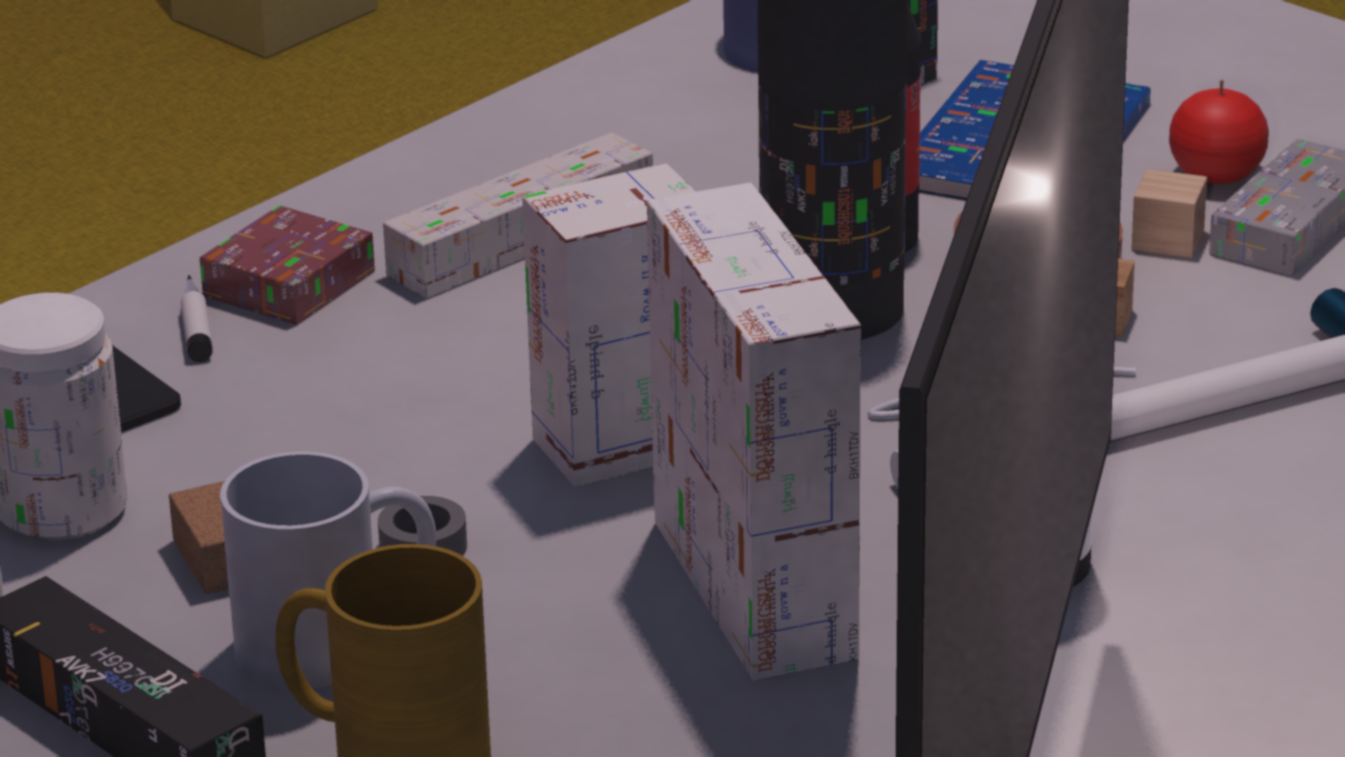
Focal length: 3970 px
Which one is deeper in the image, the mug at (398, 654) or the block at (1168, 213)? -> the block
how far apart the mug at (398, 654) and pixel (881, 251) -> approximately 0.55 m
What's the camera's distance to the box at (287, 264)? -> approximately 2.43 m
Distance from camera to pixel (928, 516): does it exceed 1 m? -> yes
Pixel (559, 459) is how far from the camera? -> approximately 2.27 m
